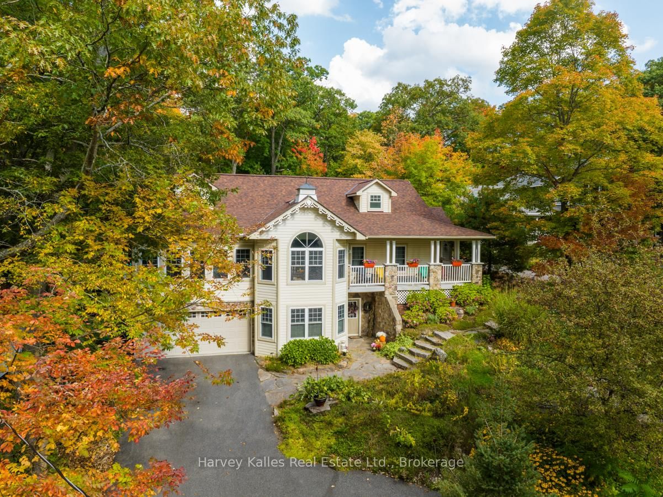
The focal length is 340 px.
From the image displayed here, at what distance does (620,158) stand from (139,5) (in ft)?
58.0

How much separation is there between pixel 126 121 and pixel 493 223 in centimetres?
1698

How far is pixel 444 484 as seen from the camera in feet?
19.7

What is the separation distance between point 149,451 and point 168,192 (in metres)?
7.02

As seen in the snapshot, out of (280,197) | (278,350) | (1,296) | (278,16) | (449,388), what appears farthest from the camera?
(280,197)

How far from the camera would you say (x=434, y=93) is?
3957 cm

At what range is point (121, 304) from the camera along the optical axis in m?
7.22

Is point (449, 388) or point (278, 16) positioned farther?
point (449, 388)

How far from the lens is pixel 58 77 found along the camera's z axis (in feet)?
23.3

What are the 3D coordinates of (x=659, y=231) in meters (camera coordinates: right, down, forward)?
(20.21, -1.02, 20.97)

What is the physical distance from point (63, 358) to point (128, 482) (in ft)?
7.20

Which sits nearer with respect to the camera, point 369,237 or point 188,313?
point 188,313

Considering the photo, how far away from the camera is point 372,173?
97.0 ft

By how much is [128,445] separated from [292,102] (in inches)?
418

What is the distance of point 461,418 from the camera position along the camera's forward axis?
968cm

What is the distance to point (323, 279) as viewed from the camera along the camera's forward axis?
15539mm

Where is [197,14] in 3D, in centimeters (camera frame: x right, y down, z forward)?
(-283, -493, 717)

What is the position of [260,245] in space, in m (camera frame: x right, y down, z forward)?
(-3.23, -0.15, 15.43)

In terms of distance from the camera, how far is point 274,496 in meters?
7.75

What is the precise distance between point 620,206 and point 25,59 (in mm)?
19927

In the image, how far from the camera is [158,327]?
8435 mm

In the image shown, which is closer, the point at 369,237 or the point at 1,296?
the point at 1,296

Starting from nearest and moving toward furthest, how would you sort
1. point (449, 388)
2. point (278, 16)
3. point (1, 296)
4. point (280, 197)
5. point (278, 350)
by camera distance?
point (1, 296)
point (278, 16)
point (449, 388)
point (278, 350)
point (280, 197)
